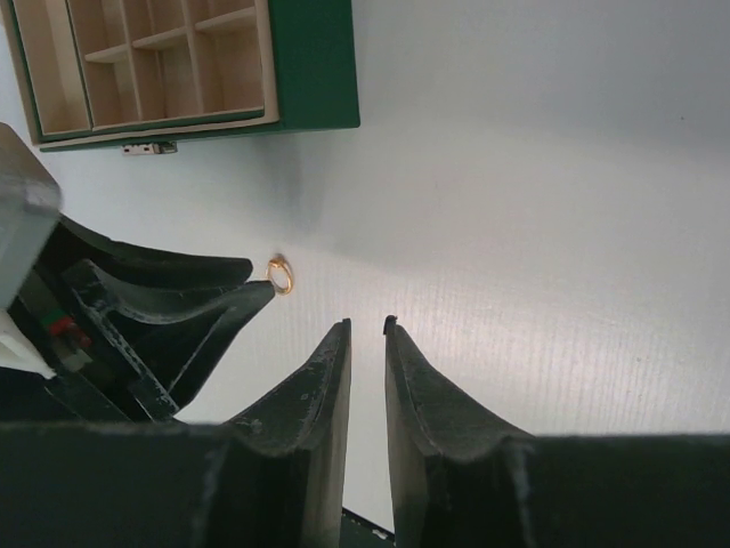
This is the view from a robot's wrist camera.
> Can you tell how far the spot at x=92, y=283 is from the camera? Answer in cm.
16.1 centimetres
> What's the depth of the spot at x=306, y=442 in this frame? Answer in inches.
2.5 inches
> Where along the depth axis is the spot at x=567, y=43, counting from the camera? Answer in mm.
195 millimetres
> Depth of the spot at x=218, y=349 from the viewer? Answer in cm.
25.0 centimetres
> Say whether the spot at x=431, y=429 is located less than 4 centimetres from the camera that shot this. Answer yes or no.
no
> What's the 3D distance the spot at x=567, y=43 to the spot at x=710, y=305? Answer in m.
0.118 metres
